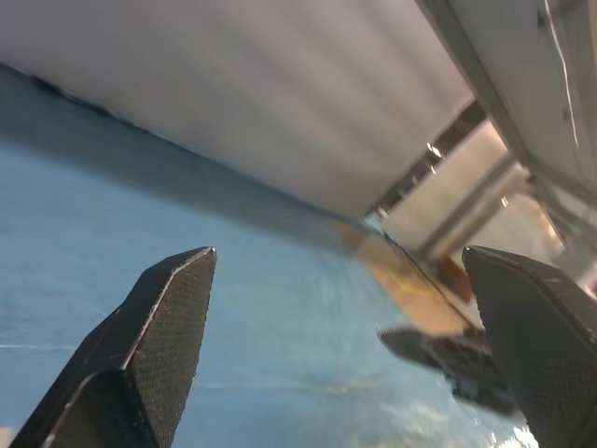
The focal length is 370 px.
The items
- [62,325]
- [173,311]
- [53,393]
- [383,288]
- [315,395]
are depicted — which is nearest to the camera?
[53,393]

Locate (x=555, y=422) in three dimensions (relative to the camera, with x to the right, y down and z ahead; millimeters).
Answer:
(47, 36, 67)

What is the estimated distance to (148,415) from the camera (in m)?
0.063

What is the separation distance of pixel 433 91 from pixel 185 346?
0.880 metres

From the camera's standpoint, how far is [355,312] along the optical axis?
0.532 meters

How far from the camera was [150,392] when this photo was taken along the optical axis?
0.064m

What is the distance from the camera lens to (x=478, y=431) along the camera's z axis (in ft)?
1.517

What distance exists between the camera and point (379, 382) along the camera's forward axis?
0.411 m

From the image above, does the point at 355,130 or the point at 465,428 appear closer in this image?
the point at 465,428

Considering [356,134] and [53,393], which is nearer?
[53,393]

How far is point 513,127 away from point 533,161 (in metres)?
0.137

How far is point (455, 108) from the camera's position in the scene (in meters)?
0.910

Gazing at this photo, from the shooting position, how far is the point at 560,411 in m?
0.066

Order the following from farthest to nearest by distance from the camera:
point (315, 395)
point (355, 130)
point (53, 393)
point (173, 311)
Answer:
1. point (355, 130)
2. point (315, 395)
3. point (173, 311)
4. point (53, 393)

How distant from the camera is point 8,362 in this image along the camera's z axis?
18.8 cm

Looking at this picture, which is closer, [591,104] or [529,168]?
[591,104]

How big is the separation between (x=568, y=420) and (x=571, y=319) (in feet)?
0.059

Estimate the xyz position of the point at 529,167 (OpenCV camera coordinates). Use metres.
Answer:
(0.566, -0.150, 0.891)

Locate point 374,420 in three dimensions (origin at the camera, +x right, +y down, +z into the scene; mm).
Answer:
(71, 186, 349)

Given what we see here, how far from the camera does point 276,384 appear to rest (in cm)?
30.3

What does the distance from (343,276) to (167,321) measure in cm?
56.3
